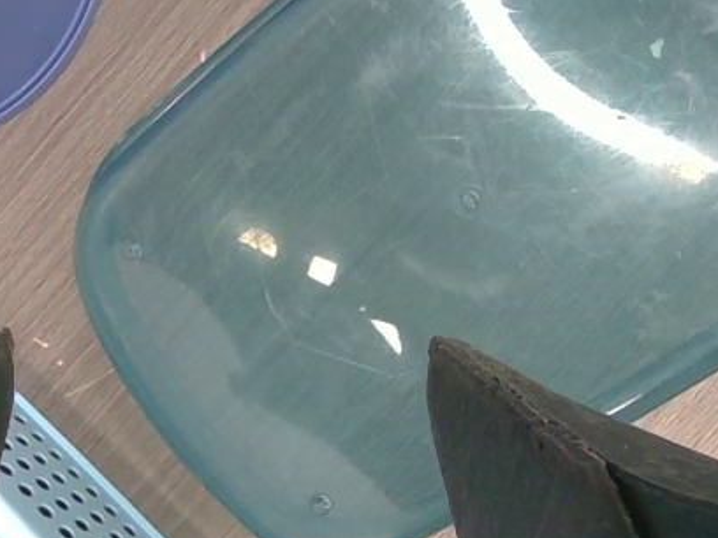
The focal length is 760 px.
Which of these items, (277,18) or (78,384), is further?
(78,384)

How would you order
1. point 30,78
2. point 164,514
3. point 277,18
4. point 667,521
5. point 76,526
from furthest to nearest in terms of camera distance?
point 30,78 > point 164,514 > point 76,526 > point 277,18 > point 667,521

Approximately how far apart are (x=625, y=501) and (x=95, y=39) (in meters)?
0.441

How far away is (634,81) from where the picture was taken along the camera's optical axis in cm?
31.4

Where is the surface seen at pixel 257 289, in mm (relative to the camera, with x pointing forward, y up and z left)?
(321, -9, 44)

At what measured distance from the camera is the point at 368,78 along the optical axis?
12.73 inches

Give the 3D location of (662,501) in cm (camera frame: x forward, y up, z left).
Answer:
(7.5, -2.1, -2.7)

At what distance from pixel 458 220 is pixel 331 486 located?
121mm

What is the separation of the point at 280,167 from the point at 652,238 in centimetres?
14.8

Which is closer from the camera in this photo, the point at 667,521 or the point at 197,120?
the point at 667,521

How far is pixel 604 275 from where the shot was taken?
312 millimetres

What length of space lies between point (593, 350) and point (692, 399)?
10.4 centimetres

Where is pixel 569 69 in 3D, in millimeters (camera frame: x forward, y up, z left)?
(316, 79, -81)

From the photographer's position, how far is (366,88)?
0.323m

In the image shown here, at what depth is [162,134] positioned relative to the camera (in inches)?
13.13

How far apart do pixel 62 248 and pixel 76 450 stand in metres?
0.118

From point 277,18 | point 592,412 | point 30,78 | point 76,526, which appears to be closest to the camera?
point 592,412

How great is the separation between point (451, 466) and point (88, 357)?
33.2 cm

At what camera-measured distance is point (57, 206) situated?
1.427 ft

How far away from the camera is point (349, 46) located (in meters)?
0.326

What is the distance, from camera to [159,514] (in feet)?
1.336

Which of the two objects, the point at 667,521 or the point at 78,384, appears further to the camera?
the point at 78,384

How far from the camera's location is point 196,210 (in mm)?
326
